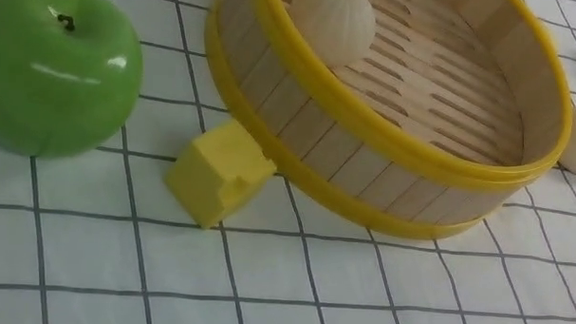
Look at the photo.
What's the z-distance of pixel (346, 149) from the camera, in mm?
Approximately 447mm.
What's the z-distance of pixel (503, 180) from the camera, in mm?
Approximately 464mm.
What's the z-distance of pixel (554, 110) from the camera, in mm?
Approximately 552mm.
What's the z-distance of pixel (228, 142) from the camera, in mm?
Approximately 425mm.
